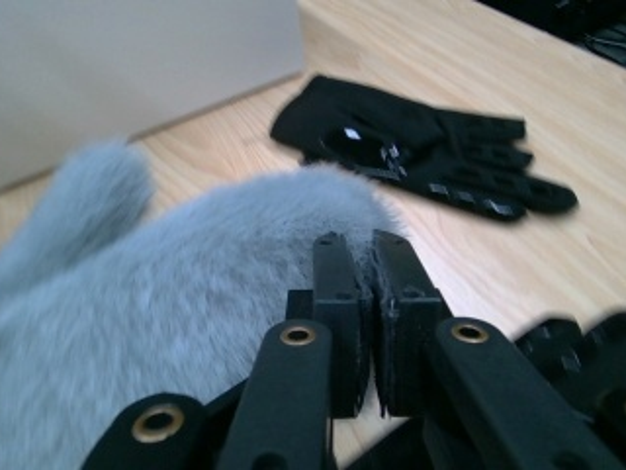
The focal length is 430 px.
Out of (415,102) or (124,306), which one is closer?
(124,306)

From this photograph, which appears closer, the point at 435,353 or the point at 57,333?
the point at 435,353

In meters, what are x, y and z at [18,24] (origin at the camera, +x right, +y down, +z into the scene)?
(-0.181, -0.130, 0.264)

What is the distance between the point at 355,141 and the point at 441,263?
109mm

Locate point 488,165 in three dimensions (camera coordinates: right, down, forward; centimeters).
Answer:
(12.0, -4.8, 28.8)

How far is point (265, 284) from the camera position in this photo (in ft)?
0.401

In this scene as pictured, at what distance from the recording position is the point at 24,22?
265 mm

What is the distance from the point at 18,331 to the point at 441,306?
0.135 metres

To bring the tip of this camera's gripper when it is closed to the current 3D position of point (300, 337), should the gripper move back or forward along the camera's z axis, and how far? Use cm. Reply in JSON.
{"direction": "back", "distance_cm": 4.0}

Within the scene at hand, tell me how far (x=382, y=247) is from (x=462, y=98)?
0.304 meters

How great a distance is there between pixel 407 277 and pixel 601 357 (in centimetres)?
17.4

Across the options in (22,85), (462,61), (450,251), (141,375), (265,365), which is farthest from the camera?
(462,61)

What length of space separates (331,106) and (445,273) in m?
0.161

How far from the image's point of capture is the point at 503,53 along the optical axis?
39.4cm

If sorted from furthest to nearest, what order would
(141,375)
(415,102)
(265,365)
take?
(415,102) → (141,375) → (265,365)

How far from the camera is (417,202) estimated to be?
0.943 feet

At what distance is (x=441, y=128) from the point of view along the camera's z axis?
1.040 ft

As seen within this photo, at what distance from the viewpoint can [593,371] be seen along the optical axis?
19.6 cm

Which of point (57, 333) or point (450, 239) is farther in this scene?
point (450, 239)

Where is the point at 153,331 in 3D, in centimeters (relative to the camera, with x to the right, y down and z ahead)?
(-4.8, 2.9, 12.9)

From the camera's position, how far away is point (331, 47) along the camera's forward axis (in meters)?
0.419

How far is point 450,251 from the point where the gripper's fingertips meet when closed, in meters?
0.167

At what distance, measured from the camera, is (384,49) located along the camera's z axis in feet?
1.353

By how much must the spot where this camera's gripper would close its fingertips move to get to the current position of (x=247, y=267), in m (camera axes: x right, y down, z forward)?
(-0.030, 0.001, 0.014)

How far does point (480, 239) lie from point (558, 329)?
0.072 meters

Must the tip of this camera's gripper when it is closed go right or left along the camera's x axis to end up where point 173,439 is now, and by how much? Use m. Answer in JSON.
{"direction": "left", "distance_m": 0.029}

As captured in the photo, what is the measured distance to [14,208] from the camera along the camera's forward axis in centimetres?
31.3
